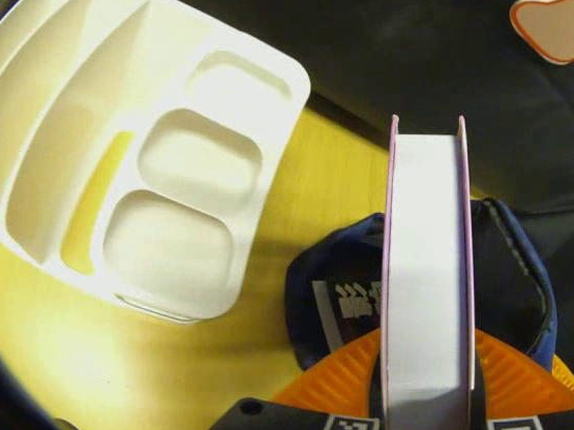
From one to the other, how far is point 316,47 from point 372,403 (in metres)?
0.395

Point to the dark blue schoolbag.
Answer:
[521, 278]

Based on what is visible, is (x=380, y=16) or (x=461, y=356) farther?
(x=380, y=16)

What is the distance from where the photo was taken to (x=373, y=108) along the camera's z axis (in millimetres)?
436

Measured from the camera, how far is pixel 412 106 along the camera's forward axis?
1.350 feet

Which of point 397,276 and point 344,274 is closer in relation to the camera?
point 397,276

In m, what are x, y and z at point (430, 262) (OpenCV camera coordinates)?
(0.053, 0.021, 0.115)

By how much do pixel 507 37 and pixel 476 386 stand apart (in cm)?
37.0

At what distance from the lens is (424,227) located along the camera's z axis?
0.122 m

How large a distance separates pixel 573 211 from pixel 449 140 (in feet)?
2.359

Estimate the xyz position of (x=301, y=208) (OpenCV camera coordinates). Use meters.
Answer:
(0.019, -0.010, 0.442)

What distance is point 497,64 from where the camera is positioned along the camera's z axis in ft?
0.953

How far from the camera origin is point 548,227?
62.4cm

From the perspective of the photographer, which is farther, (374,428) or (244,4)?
(244,4)

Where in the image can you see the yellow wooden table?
(113, 361)

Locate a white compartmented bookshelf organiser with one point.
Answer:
(123,144)

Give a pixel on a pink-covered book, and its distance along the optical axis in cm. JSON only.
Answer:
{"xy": [427, 268], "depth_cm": 11.4}

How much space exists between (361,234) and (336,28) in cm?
26.1

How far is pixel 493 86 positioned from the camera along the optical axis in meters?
0.327

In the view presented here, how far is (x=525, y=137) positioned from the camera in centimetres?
39.8

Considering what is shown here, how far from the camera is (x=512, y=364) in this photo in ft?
0.290
